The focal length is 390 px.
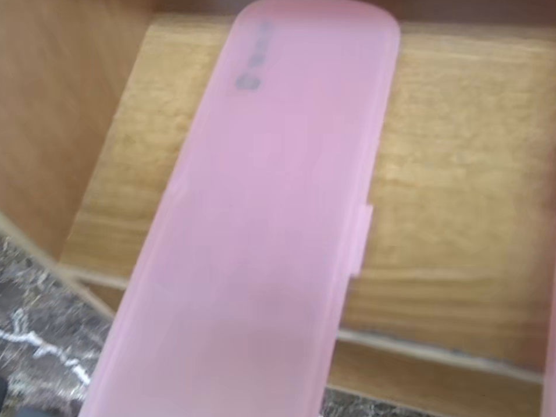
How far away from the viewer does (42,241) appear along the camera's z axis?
0.469 feet

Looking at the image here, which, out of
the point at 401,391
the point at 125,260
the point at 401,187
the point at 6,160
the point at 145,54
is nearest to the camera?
the point at 6,160

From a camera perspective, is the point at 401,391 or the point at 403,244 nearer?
the point at 403,244

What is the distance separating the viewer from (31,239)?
13.6 cm

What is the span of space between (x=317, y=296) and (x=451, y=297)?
0.174 feet

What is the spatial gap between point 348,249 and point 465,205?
0.058 m

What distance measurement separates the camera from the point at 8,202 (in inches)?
4.80

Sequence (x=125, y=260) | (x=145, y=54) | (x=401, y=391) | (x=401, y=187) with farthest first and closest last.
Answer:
1. (x=401, y=391)
2. (x=145, y=54)
3. (x=401, y=187)
4. (x=125, y=260)

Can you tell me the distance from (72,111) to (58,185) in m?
0.030

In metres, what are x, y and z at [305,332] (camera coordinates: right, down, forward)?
(0.008, 0.038, 0.129)

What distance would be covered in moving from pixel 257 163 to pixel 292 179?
0.015 m

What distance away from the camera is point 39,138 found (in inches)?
5.36

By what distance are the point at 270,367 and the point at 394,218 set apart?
79 millimetres

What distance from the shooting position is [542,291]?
0.160 metres

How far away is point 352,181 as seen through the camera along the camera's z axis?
15.8 centimetres

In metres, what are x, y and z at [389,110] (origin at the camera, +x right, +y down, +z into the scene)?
(0.046, -0.039, 0.196)

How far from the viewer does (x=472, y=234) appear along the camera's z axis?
0.556ft

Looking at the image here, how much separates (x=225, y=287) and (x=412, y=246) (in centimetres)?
7.6

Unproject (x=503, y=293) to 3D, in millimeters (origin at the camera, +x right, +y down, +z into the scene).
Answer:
(77, 30, 159)

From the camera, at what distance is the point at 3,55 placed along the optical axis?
0.380 ft

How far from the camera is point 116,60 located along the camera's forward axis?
0.622ft

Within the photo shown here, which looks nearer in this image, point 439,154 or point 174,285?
point 174,285
